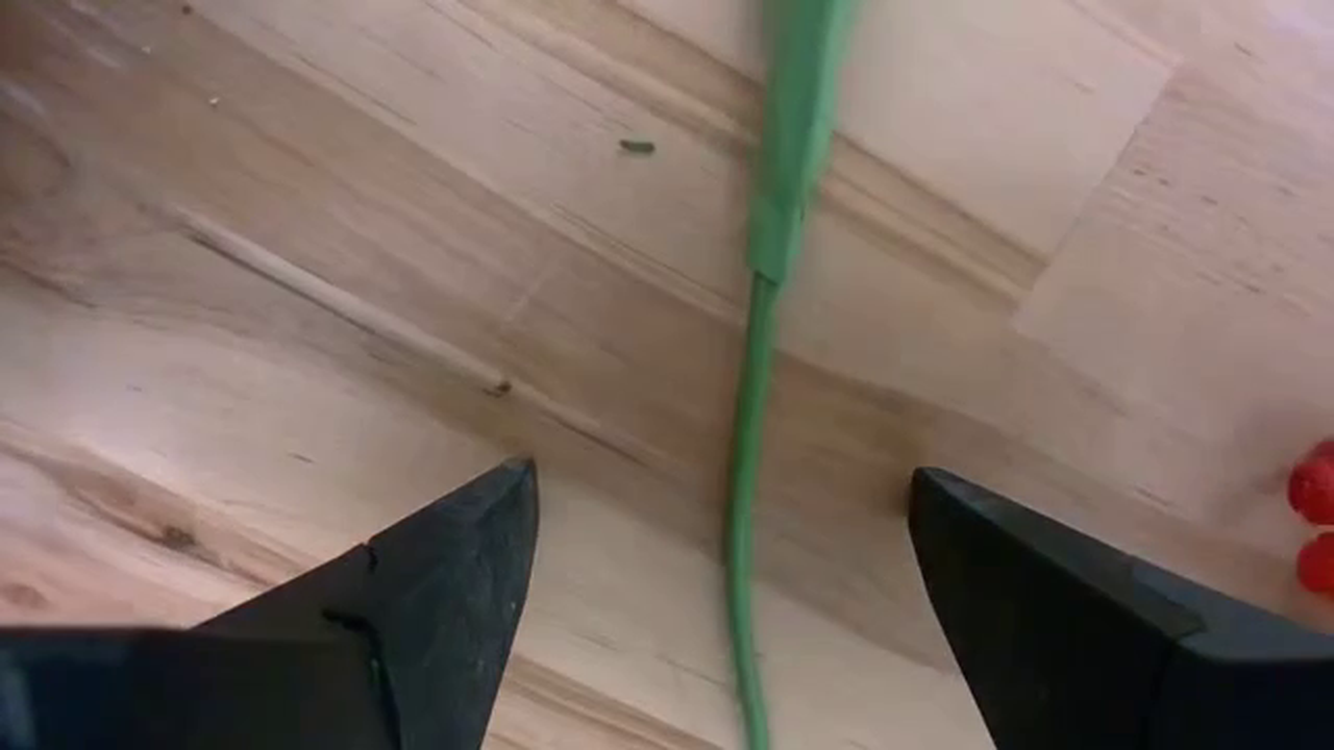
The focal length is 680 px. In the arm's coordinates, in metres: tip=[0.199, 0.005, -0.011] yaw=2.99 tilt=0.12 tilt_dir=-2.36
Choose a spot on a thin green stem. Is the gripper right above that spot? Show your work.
Thin green stem: pixel (749, 419)
Spot straight below the gripper: (732, 494)
Error right in the image ≈ 0.002 m
Error up in the image ≈ 0.012 m
Image right, in the arm's axes = (cos(yaw), sin(yaw)) = (cos(2.99), sin(2.99)) = (-0.989, 0.151)
Image up, in the arm's axes = (-sin(yaw), cos(yaw)) = (-0.151, -0.989)
Move = error right × image right + error up × image up = 0.002 × (-0.989, 0.151) + 0.012 × (-0.151, -0.989) = (-0.004, -0.012) m
New position = tip + move = (0.199, 0.005) + (-0.004, -0.012) = (0.195, -0.007) m
Length of the move = √((-0.004)² + (-0.012)²) = 0.013 m
Lined up (within 0.02 m)? 0.013 < 0.02, so yes
